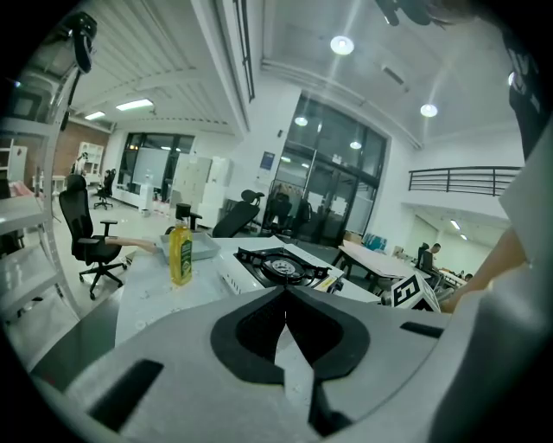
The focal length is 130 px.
Q: Depth of the spot at (173,293) from the viewer? Answer in m.
A: 0.23 m
Q: So how far is the spot at (331,173) from the spot at (173,293)? Answer in m.
A: 4.21 m
Q: how far the spot at (346,284) from the spot at (309,129)
Answer in m.
A: 4.21 m
Q: Give me the range from the camera to the spot at (257,229). Answer in m.
A: 3.36 m
